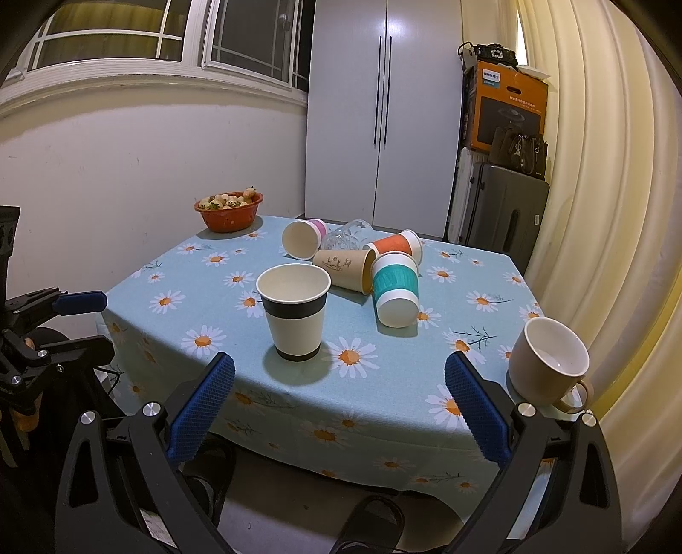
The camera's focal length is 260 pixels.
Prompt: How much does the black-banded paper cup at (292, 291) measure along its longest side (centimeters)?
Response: 10.5cm

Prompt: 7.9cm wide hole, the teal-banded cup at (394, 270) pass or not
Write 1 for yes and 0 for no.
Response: 1

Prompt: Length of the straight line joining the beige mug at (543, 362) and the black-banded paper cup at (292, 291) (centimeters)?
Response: 27.9cm

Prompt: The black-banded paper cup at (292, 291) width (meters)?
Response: 0.061m

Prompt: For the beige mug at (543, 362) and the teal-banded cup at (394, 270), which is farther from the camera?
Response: The teal-banded cup

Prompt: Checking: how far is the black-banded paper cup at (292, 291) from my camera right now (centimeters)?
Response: 28.6cm

